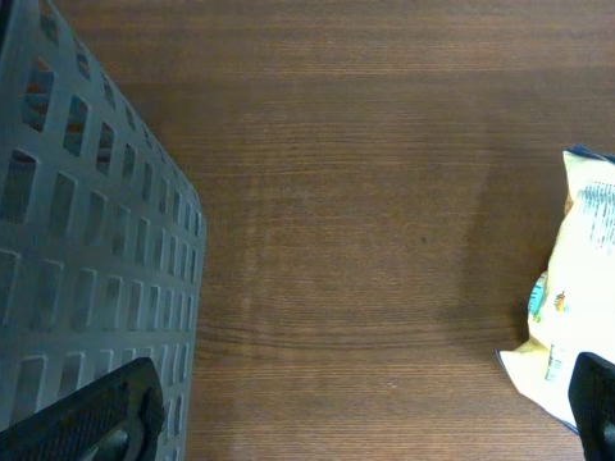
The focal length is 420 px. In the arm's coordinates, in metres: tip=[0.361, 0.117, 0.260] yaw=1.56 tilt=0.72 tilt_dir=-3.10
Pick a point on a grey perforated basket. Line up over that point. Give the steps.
Grey perforated basket: at (82, 226)
Spot straight below the gripper: (381, 353)
Gap right in the image ≈ -0.131 m
Gap up in the image ≈ 0.058 m
Image right, in the arm's axes = (cos(yaw), sin(yaw)) = (cos(1.56), sin(1.56)) = (0.011, 1.000)
Image up, in the arm's axes = (-sin(yaw), cos(yaw)) = (-1.000, 0.011)
Move = gap right × image right + gap up × image up = -0.131 × (0.011, 1.000) + 0.058 × (-1.000, 0.011) = (-0.059, -0.130) m
Target = tip + move = (0.361, 0.117) + (-0.059, -0.130) = (0.302, -0.013) m
Length of the move = √((-0.059)² + (-0.130)²) = 0.143 m
Lined up before moving (within 0.02 m)? 0.143 ≥ 0.02, so no
